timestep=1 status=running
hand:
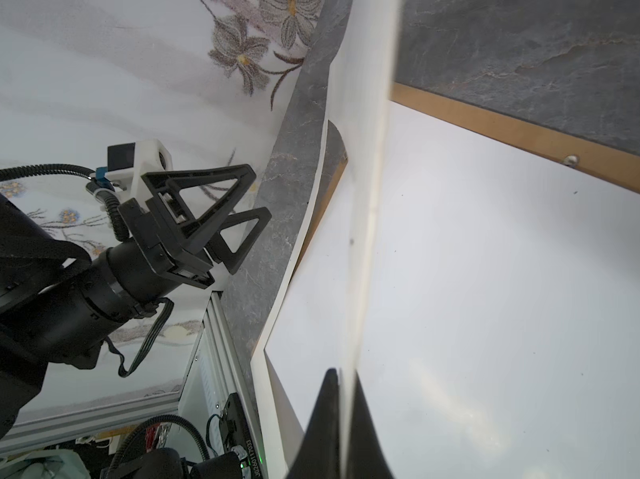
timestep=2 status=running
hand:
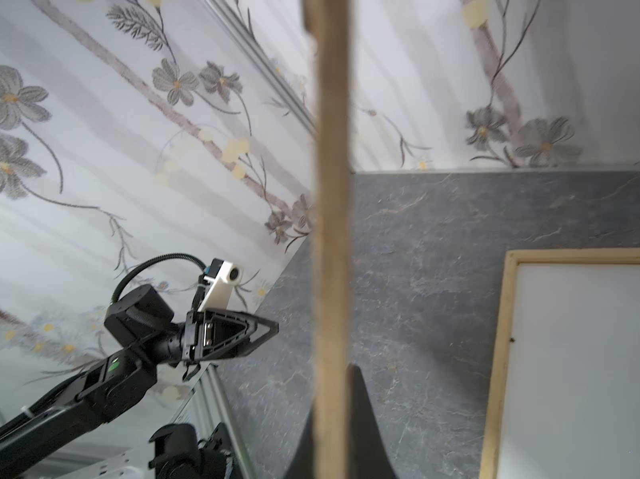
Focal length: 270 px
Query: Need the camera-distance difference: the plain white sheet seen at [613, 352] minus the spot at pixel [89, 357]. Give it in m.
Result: -0.429m
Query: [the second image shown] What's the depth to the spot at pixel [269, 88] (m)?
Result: 0.799m
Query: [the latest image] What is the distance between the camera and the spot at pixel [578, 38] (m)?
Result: 0.321m
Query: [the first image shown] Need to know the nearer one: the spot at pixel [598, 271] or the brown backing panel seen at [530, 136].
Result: the spot at pixel [598, 271]
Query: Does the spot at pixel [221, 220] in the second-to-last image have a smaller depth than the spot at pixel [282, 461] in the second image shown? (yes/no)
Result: yes
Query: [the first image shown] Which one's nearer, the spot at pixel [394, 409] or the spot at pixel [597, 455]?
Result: the spot at pixel [597, 455]
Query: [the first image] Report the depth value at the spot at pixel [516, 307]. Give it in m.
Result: 0.162m
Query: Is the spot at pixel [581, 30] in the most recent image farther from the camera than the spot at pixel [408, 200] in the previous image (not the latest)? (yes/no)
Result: yes
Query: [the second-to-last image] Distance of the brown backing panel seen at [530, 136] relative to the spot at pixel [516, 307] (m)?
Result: 0.105m
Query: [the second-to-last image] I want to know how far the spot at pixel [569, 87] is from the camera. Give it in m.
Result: 0.154m
